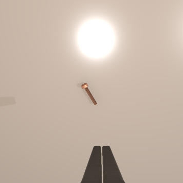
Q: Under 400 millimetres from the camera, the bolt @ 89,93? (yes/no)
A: Yes.
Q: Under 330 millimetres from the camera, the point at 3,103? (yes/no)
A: Yes.
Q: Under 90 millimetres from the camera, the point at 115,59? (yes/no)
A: No.
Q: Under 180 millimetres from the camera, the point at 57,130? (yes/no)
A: No.
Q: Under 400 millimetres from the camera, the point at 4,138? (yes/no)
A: Yes.
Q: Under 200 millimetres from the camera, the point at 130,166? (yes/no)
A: No.
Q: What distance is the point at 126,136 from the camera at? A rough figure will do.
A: 269 millimetres.
